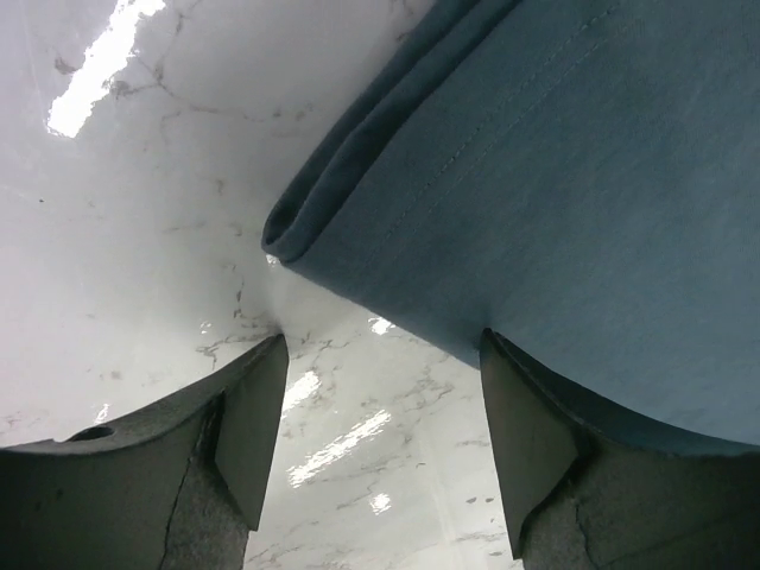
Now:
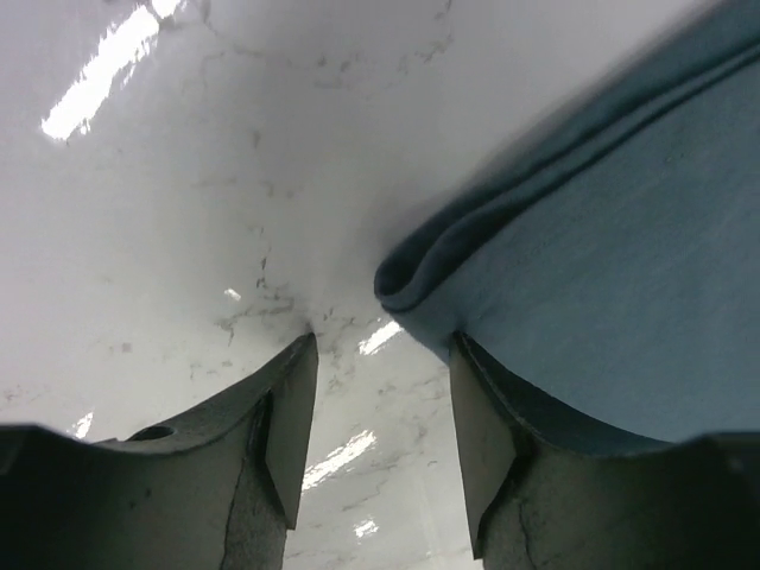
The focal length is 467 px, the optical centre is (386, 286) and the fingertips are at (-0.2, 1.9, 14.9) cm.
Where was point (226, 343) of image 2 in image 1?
[210, 367]
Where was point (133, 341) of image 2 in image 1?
[122, 369]
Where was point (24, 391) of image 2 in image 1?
[24, 416]
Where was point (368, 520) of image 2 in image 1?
[364, 517]
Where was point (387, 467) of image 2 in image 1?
[377, 469]
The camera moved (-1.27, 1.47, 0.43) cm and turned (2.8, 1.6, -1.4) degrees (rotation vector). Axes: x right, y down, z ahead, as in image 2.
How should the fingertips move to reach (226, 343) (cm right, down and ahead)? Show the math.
Match in image 1: (210, 367)
Lens distortion: small
With the camera's turn undone = (210, 367) rotated by (-2.8, -1.6, 1.4) degrees = (191, 387)
Shift in y = 387 - 343 = 44 px
Pixels from centre = 387 - 286 = 101 px
Depth = (focal length · move down - pixels from centre · move ahead) / shift = (467 · 1.47 - 101 · 0.43) / 44 = (686.49 - 43.43) / 44 = 643.06 / 44 = 14.6 cm
Right of the camera = (x - centre x) · depth / focal length = (226 - 386) · 14.6 / 467 = -5.0 cm
Down from the camera = (y - centre y) · depth / focal length = (343 - 286) · 14.6 / 467 = 1.8 cm
Offset = (right, down, depth) - fingertips = (-5.0, 1.8, 14.6) - (-0.2, 1.9, 14.9) = (-4.8, -0.1, -0.3) cm
Is that point where the fingertips would close? maybe
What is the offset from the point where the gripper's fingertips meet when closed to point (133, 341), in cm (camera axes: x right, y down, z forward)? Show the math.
Match in image 1: (122, 369)
Lens distortion: small
With the camera's turn undone = (122, 369) rotated by (-2.8, -1.6, 1.4) degrees = (100, 388)
Shift in y = 388 - 341 = 47 px
Pixels from centre = 388 - 286 = 102 px
Depth = (focal length · move down - pixels from centre · move ahead) / shift = (467 · 1.47 - 102 · 0.43) / 47 = (686.49 - 43.86) / 47 = 642.63 / 47 = 13.7 cm
Right of the camera = (x - centre x) · depth / focal length = (133 - 386) · 13.7 / 467 = -7.4 cm
Down from the camera = (y - centre y) · depth / focal length = (341 - 286) · 13.7 / 467 = 1.6 cm
Offset = (right, down, depth) - fingertips = (-7.4, 1.6, 13.7) - (-0.2, 1.9, 14.9) = (-7.2, -0.3, -1.2) cm
Is that point where the fingertips would close? no
